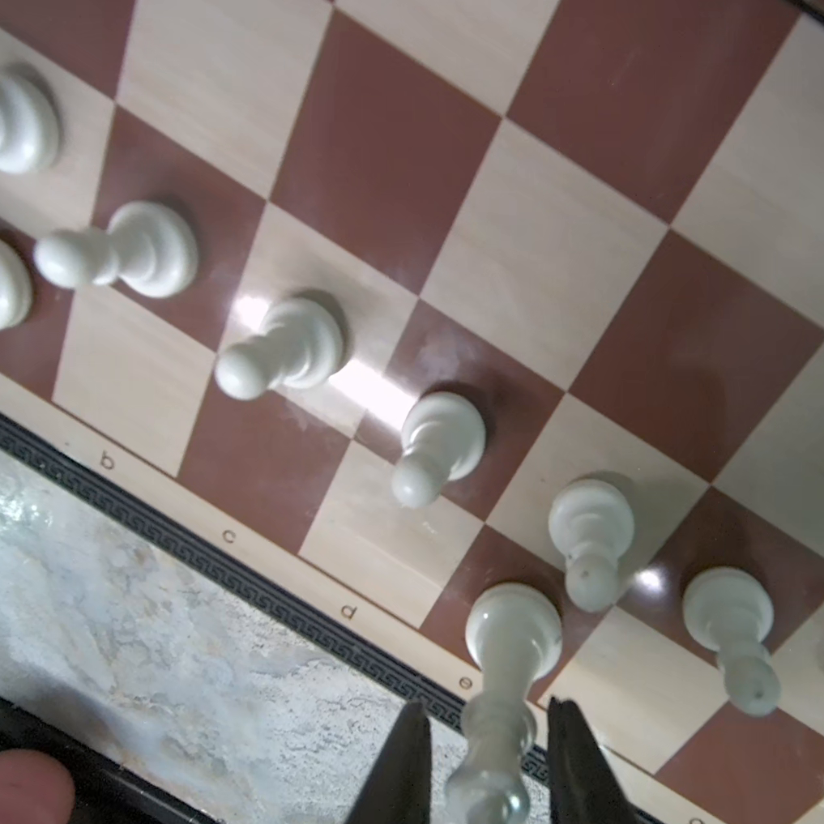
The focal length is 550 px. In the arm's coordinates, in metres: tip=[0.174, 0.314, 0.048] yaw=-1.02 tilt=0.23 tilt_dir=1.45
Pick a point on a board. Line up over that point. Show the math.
Board: at (629, 215)
Spot straight below the gripper: (480, 732)
Error right in the image ≈ 0.020 m
Error up in the image ≈ 0.079 m
Image right, in the arm's axes = (cos(yaw), sin(yaw)) = (cos(-1.02), sin(-1.02)) = (0.523, -0.852)
Image up, in the arm's axes = (-sin(yaw), cos(yaw)) = (0.852, 0.523)
Move = error right × image right + error up × image up = 0.020 × (0.523, -0.852) + 0.079 × (0.852, 0.523) = (0.078, 0.024) m
Goal = tip + move = (0.174, 0.314) + (0.078, 0.024) = (0.252, 0.338) m
Distance to move = √(0.078² + 0.024²) = 0.082 m
Lined up before the move (within 0.02 m)? 0.082 ≥ 0.02, so no
